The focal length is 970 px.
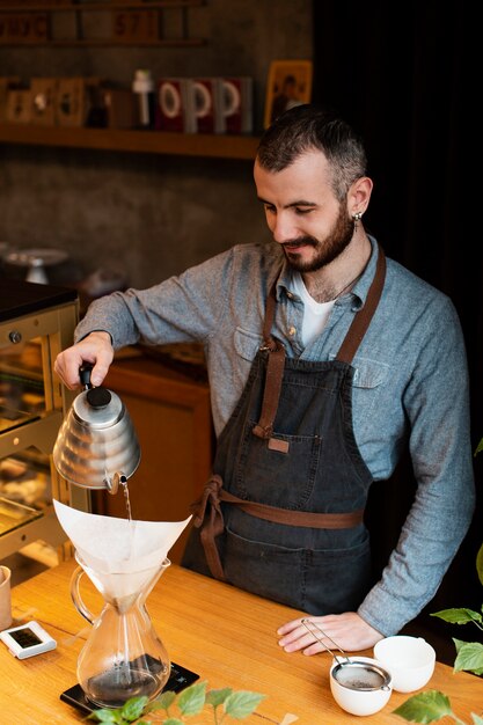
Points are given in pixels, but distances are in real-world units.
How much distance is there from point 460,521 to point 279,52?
196 cm

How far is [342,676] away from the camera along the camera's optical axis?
4.98 ft

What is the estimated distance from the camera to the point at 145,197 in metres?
3.80

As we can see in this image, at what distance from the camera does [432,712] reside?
119 centimetres

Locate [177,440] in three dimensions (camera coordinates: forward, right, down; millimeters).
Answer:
(3348, -220, 270)

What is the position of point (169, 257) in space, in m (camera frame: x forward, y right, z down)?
(3.78, -0.28, -0.41)

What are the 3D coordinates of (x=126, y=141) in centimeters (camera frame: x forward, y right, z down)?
(347, -41, -79)

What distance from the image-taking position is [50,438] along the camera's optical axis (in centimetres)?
185

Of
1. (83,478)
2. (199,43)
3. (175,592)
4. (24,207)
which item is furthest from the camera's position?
(24,207)

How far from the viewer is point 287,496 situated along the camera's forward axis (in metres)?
1.95

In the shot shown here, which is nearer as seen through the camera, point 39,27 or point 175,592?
point 175,592

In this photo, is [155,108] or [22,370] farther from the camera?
[155,108]

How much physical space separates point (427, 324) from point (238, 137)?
1544 mm

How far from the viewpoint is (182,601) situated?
1787 mm

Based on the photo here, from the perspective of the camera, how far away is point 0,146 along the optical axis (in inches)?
166

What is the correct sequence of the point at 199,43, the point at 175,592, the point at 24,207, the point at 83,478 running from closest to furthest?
the point at 83,478
the point at 175,592
the point at 199,43
the point at 24,207

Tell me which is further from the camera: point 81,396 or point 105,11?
point 105,11

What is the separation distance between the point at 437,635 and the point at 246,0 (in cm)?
220

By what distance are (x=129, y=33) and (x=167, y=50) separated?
18 centimetres

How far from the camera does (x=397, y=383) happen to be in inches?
73.8

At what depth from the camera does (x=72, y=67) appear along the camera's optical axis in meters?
3.85

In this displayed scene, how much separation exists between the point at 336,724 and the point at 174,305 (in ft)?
3.31

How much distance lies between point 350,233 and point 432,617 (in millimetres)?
1638
